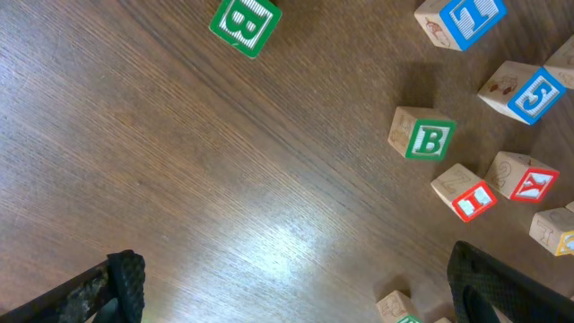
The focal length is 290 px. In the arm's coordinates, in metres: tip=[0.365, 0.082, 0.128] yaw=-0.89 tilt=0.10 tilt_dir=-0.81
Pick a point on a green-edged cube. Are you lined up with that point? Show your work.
Green-edged cube: at (423, 128)
Going straight down, the gripper lands at: (268, 128)
Error right in the image ≈ 0.104 m
Error up in the image ≈ 0.008 m
Image right, in the arm's axes = (cos(yaw), sin(yaw)) = (cos(-0.89), sin(-0.89)) = (0.629, -0.777)
Image up, in the arm's axes = (-sin(yaw), cos(yaw)) = (0.777, 0.629)
Move = error right · image right + error up · image up = 0.104 · (0.629, -0.777) + 0.008 · (0.777, 0.629) = (0.072, -0.076) m
Goal = tip + move = (0.365, 0.082) + (0.072, -0.076) = (0.437, 0.006) m
Length of the move = √(0.072² + (-0.076)²) = 0.105 m
Lined up (within 0.02 m)? 0.105 ≥ 0.02, so no
